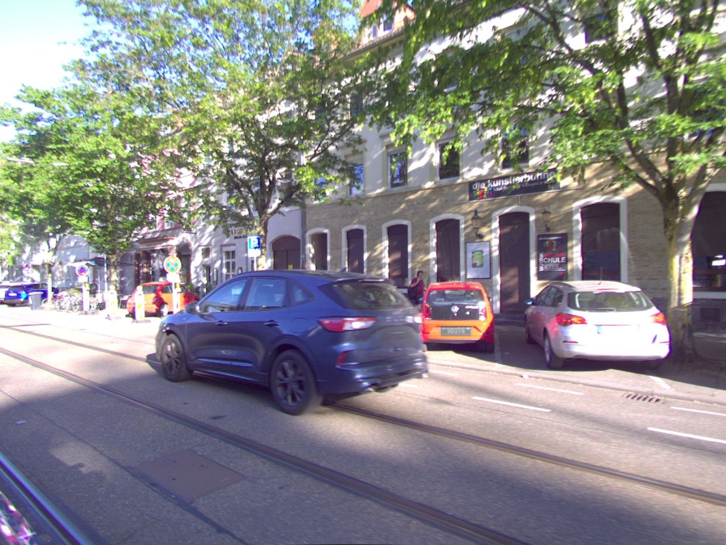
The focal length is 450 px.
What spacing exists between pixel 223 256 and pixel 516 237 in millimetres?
16748

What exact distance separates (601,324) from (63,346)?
1223cm

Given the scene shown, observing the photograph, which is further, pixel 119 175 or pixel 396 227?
pixel 119 175

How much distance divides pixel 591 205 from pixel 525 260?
8.17ft

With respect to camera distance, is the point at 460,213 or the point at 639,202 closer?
the point at 639,202

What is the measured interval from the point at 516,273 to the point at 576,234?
2154mm

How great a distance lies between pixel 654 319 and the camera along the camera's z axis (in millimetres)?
7193

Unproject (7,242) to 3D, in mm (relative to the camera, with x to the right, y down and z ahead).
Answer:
(-31546, -2599, 39181)

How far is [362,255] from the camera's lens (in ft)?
61.1

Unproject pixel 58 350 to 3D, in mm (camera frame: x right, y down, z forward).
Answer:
(-7300, 1815, 10658)

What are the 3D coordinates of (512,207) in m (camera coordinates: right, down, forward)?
(4.84, -2.04, 14.80)

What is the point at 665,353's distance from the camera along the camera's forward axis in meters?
7.00

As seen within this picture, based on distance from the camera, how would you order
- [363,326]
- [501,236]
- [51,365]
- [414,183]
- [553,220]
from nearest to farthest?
[363,326], [51,365], [553,220], [501,236], [414,183]

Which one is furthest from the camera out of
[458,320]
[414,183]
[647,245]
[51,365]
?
[414,183]

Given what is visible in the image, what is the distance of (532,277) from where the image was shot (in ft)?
47.2

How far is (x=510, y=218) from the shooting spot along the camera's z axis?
14935 millimetres

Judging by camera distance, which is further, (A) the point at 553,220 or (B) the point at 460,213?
(B) the point at 460,213

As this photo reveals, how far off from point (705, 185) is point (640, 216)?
203 inches

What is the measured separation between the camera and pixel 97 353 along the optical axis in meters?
10.2

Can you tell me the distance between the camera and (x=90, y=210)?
22.0 meters

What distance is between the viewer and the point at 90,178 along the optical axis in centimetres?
2096

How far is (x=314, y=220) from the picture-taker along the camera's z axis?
2059 centimetres

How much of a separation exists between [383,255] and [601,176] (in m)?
8.00
